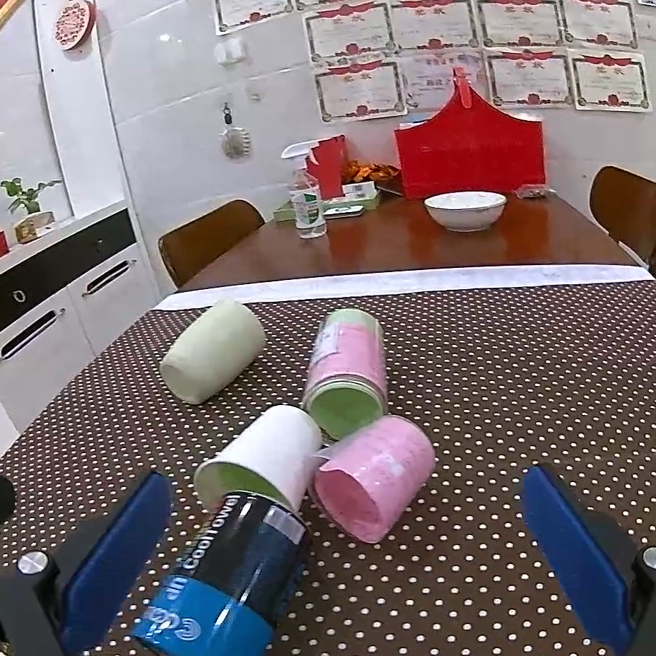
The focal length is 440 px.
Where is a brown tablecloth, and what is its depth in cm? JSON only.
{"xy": [513, 472], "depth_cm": 29.4}
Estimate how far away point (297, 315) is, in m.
0.592
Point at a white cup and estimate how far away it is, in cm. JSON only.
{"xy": [265, 458], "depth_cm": 26.6}
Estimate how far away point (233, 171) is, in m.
1.420
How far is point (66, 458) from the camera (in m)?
0.385
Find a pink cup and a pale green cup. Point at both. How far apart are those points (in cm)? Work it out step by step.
Pink cup: at (375, 479), depth ~ 24.7 cm
Pale green cup: at (212, 352), depth ~ 42.3 cm
Gap across the image ~ 16.8 cm
Depth gap = 42.3 - 24.7 = 17.6 cm
Distance = sqrt(gap across the image**2 + depth gap**2) = sqrt(16.8**2 + 17.6**2) = 24.3 cm
